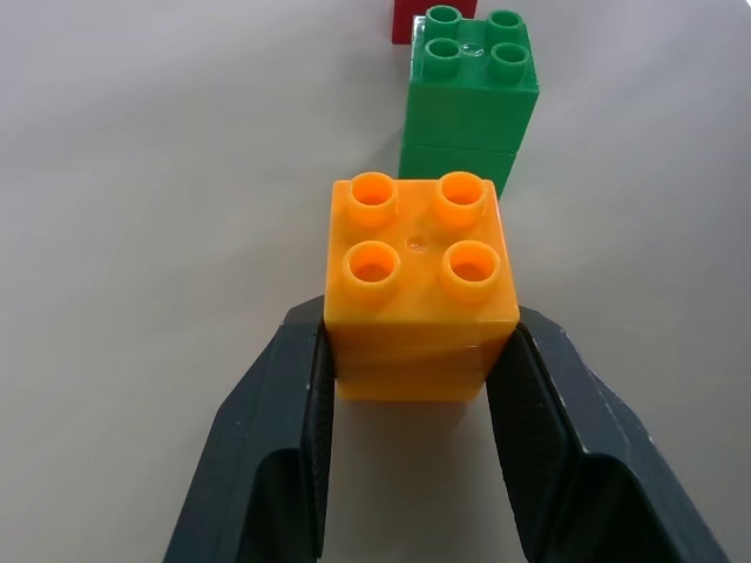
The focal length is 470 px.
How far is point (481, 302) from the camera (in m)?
0.076
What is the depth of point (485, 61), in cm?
11.6
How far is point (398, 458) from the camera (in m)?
0.088
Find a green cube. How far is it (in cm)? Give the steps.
Position in the image: (469, 95)
Edges: (411, 74), (538, 84)
Size in pixels = sqrt((538 - 411)^2 + (84 - 74)^2) = 127 px
Real size: about 3.1 cm
Distance from the camera = focal length * real size / size in pixels = 470 * 3.1 / 127 = 11.5 cm
